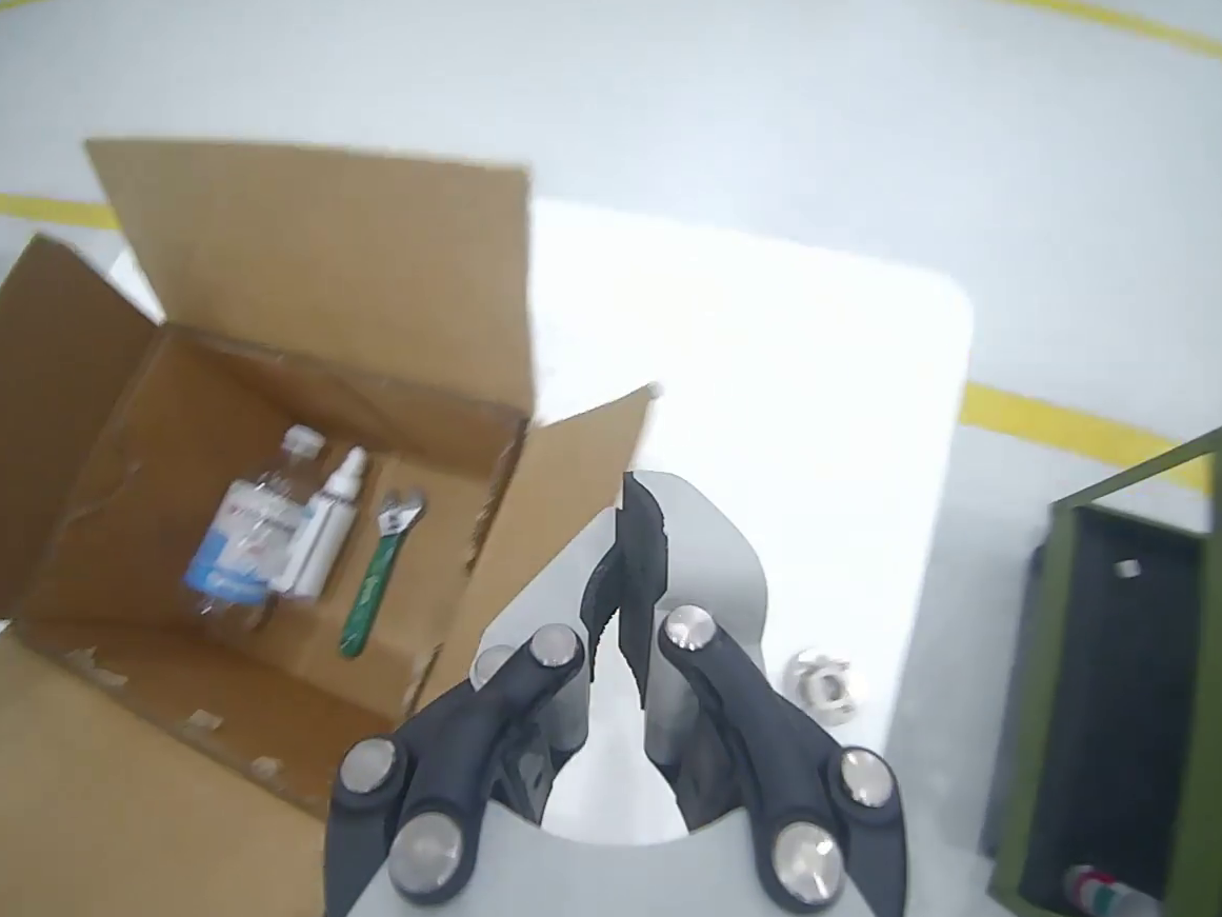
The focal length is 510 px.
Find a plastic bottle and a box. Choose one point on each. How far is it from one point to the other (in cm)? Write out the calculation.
Plastic bottle: at (242, 552), depth ~ 39.8 cm
Box: at (340, 293), depth ~ 28.1 cm
Offset across the image ~ 21.6 cm
Depth offset = 39.8 - 28.1 = 11.7 cm
Straight-line distance = sqrt(offset across the image**2 + depth offset**2) = sqrt(21.6**2 + 11.7**2) = 24.6 cm
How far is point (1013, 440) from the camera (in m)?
1.002
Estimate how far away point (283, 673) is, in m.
0.418
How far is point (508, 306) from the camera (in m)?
0.252
